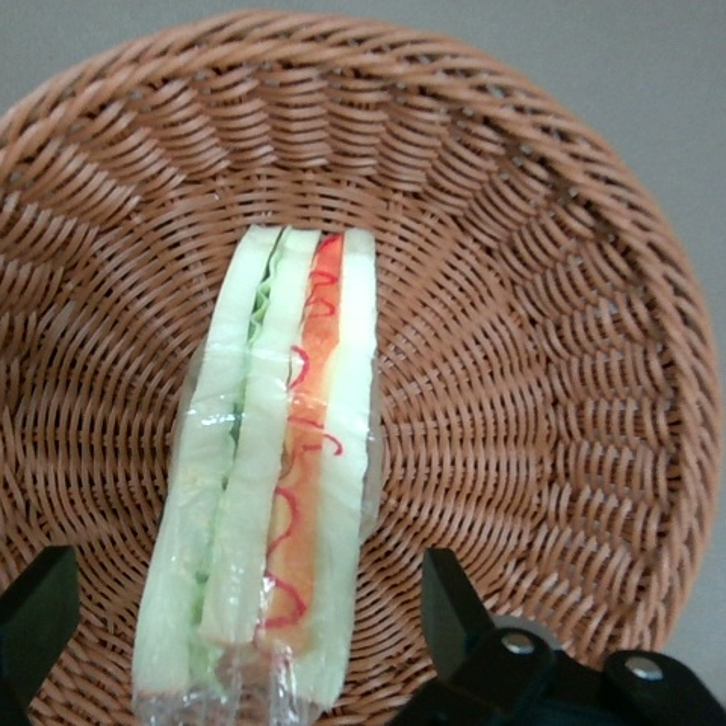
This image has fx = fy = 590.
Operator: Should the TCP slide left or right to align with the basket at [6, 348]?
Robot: Left
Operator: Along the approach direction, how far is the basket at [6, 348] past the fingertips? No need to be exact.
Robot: 3 in
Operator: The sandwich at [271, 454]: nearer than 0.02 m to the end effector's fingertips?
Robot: No
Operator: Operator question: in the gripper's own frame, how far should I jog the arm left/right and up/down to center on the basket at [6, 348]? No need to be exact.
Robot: Left by 4 in, up by 2 in
